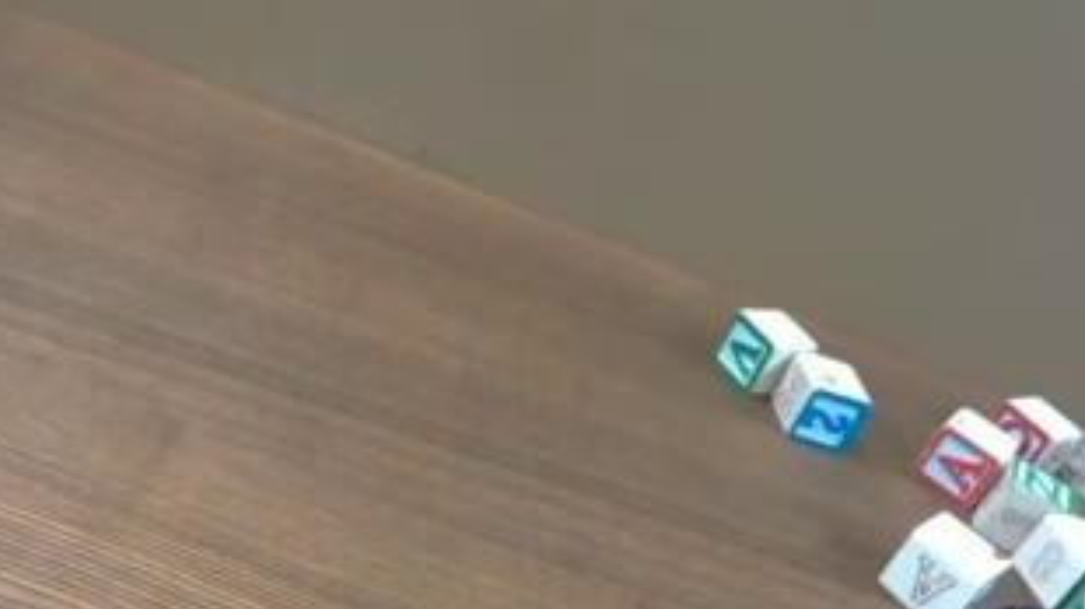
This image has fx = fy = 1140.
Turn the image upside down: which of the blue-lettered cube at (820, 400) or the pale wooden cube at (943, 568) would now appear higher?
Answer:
the pale wooden cube
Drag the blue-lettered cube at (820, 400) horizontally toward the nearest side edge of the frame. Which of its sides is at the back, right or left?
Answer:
left
